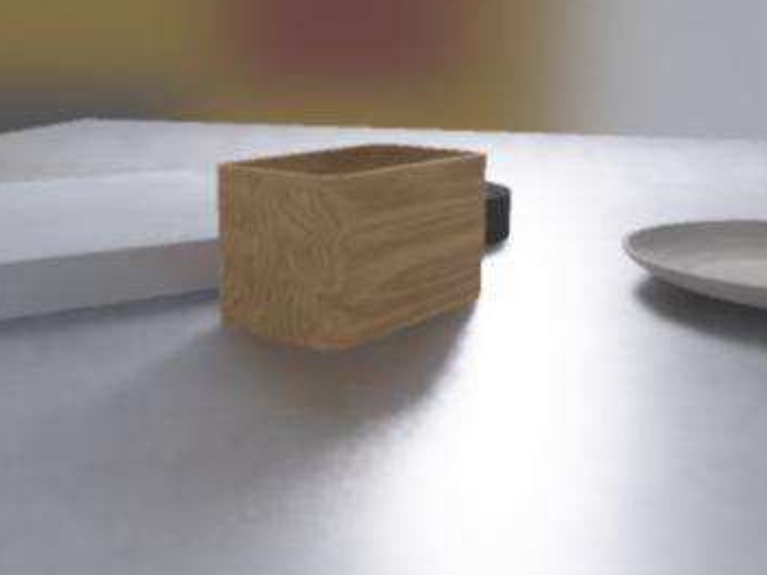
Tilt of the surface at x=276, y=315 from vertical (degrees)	0 deg
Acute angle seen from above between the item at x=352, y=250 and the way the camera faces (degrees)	36 deg
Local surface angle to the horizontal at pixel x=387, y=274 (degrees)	90 deg
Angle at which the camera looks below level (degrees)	13 deg
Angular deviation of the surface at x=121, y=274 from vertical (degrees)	0 deg
